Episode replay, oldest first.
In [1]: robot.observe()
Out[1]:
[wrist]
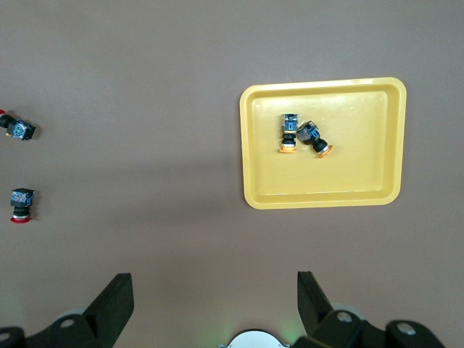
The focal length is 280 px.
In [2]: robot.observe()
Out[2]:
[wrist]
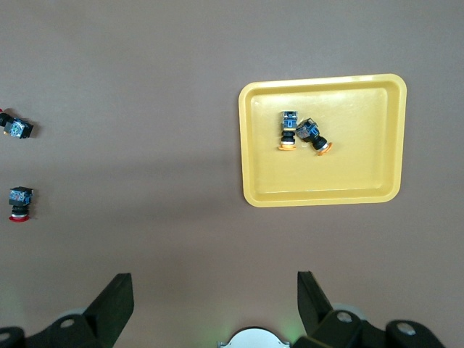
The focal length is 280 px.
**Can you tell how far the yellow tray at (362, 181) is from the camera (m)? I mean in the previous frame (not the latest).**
0.620

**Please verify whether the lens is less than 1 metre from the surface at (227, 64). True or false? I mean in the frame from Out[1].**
True.

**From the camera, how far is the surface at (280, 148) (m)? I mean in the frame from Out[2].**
0.596

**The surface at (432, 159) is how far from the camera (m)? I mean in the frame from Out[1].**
0.600

